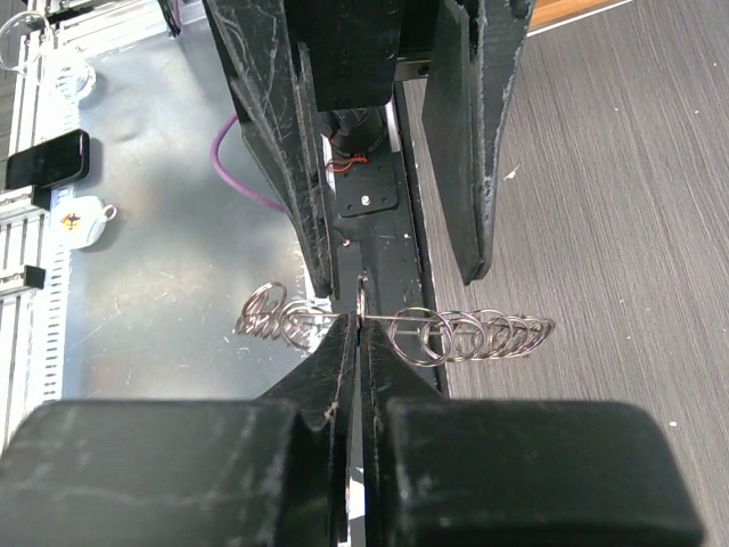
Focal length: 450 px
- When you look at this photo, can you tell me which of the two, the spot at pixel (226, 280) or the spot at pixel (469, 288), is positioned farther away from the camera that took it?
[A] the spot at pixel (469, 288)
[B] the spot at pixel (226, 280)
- B
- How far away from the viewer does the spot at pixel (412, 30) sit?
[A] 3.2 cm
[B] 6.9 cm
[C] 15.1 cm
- C
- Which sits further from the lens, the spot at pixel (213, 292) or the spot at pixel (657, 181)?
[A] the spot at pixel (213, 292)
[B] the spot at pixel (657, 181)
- A
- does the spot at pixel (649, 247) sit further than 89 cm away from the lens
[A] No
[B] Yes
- A
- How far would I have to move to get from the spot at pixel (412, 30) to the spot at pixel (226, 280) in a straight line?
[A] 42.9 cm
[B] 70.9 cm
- A
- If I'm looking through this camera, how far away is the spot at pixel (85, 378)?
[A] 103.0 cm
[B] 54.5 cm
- B
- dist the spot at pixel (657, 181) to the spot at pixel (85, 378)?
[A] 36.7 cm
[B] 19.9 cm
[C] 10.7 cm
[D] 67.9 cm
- D
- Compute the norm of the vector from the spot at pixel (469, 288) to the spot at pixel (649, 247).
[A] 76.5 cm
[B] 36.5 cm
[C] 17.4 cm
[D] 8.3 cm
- C
